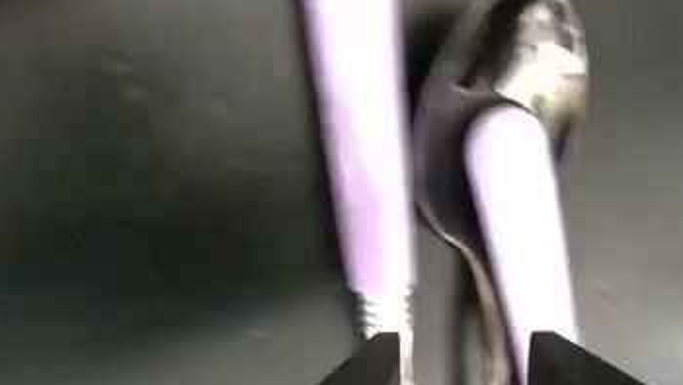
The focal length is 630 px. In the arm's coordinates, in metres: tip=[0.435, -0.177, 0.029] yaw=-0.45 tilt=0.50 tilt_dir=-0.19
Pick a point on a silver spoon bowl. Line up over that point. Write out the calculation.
Silver spoon bowl: pixel (525, 40)
Where the gripper would land: (406, 321)
Gap right in the image ≈ 0.019 m
Gap up in the image ≈ 0.055 m
Image right, in the arm's axes = (cos(yaw), sin(yaw)) = (cos(-0.45), sin(-0.45)) = (0.900, -0.435)
Image up, in the arm's axes = (-sin(yaw), cos(yaw)) = (0.435, 0.900)
Move = gap right * image right + gap up * image up = 0.019 * (0.900, -0.435) + 0.055 * (0.435, 0.900) = (0.041, 0.041) m
New position = tip + move = (0.435, -0.177) + (0.041, 0.041) = (0.476, -0.136) m
Length of the move = sqrt(0.041^2 + 0.041^2) = 0.058 m
Lined up already (within 0.02 m)? 0.058 >= 0.02, so no
